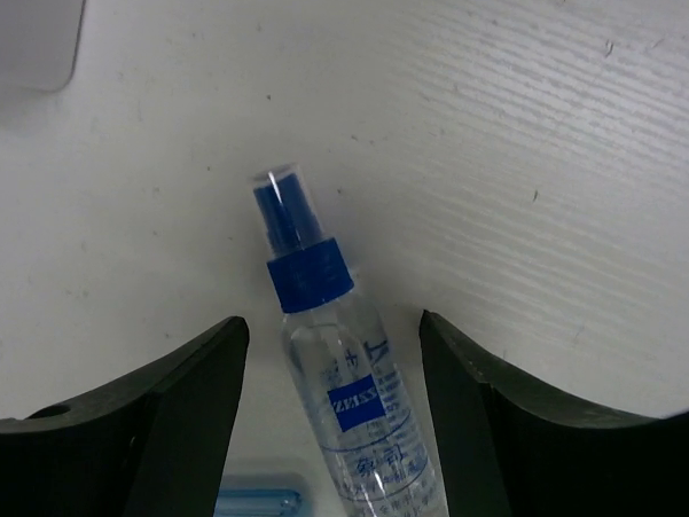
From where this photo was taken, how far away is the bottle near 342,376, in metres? 0.133m
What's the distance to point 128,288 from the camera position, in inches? 6.5in
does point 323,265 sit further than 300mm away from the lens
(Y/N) N
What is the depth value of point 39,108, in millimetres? 158mm
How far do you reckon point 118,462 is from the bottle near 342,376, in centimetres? 7.4cm
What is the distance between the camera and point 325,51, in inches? 5.4in
